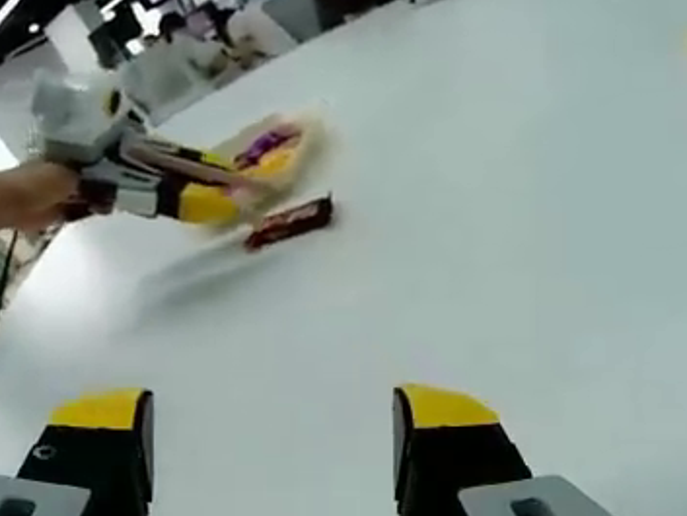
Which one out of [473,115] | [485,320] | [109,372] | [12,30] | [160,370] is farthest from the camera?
[12,30]

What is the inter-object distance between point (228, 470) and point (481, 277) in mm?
187

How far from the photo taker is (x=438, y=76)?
0.47 meters

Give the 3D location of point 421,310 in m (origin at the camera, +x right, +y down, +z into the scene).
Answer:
(0.047, 0.032, 0.245)

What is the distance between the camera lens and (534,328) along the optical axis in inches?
7.89

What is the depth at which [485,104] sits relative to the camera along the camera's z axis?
1.231ft

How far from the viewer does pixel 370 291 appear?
0.28m

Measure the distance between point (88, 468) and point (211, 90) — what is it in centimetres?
209.7

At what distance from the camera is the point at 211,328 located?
1.057ft

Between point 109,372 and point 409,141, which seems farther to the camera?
point 409,141

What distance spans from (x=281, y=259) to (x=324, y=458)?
18.6cm

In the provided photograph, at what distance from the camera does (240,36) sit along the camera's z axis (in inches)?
76.69

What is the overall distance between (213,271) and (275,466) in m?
0.22

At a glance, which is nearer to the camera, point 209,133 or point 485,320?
point 485,320

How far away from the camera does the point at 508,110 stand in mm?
349

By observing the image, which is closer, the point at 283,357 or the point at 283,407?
the point at 283,407

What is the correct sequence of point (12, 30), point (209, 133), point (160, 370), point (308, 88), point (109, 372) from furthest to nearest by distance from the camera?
point (12, 30)
point (209, 133)
point (308, 88)
point (109, 372)
point (160, 370)

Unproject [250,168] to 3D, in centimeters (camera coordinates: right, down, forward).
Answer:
(-11.2, -10.8, 48.0)

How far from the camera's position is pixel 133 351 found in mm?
342

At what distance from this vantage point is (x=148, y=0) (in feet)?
7.38

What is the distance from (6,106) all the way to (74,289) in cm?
531.0

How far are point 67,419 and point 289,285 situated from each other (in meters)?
0.24

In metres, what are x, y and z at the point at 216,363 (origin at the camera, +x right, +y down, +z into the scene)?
(-0.090, 0.080, 0.288)
